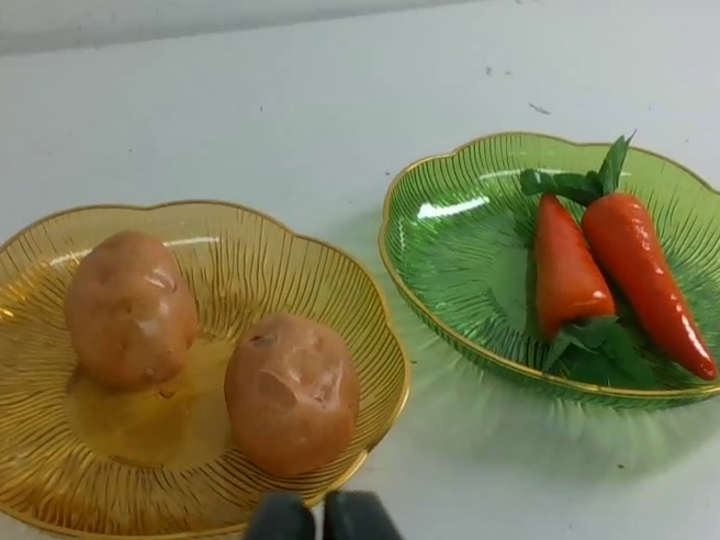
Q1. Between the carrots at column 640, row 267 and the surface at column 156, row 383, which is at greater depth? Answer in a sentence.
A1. Depth comparison of the carrots at column 640, row 267 and the surface at column 156, row 383: the farther is the carrots at column 640, row 267.

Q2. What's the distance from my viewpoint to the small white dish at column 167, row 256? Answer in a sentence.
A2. This image doesn't seem to have a small white dish in it.

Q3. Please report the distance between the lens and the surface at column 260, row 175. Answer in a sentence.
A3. The surface at column 260, row 175 sits 0.702 metres from the camera.

